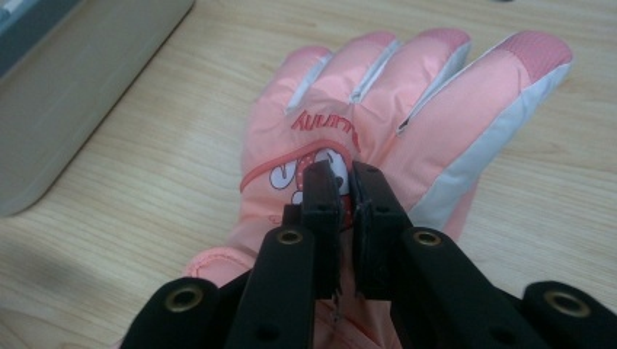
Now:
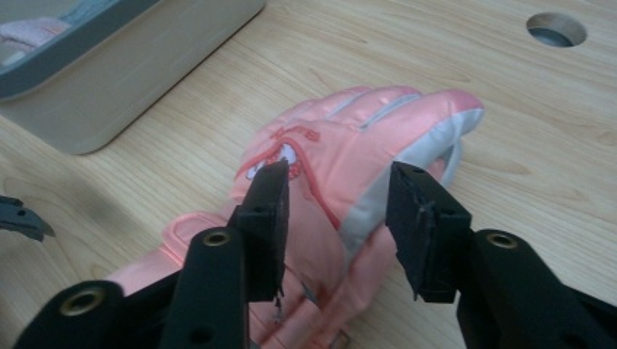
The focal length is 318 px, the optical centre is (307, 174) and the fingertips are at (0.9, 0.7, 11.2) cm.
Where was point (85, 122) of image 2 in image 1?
[8, 177]
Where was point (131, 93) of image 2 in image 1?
[61, 130]
